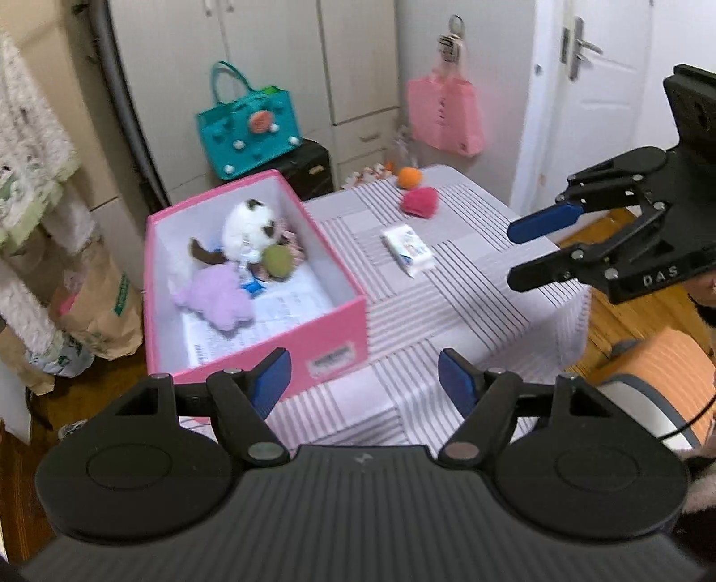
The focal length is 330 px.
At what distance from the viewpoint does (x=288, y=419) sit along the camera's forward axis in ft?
1.048

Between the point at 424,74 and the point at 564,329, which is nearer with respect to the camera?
the point at 564,329

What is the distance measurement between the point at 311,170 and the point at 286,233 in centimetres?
65.1

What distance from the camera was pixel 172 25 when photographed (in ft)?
2.182

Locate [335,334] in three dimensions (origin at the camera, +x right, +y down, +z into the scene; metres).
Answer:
(-0.023, 0.052, 0.295)

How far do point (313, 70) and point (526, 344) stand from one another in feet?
3.747

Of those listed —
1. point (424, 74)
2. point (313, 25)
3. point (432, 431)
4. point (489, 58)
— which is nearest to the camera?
point (432, 431)

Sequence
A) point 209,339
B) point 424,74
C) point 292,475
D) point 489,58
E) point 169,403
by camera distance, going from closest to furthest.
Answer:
point 292,475 < point 169,403 < point 209,339 < point 489,58 < point 424,74

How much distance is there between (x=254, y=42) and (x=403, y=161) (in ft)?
2.681

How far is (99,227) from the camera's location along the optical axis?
0.977m

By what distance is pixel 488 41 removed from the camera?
0.812 metres

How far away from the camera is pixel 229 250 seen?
16.36 inches

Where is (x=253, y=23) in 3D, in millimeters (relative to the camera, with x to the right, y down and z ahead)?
(-350, -822, 814)

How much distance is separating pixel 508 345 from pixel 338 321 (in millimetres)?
217

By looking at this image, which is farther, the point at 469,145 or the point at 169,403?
the point at 469,145

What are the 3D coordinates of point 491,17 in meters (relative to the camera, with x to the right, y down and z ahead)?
(0.404, -0.803, 0.747)

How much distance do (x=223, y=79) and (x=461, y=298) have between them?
3.276 feet

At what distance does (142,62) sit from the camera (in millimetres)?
683

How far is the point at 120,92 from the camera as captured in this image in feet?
2.711

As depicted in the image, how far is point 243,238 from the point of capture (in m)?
0.409

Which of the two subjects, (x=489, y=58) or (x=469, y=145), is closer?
(x=489, y=58)

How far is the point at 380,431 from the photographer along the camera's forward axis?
0.314 m

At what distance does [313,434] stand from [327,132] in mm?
1206
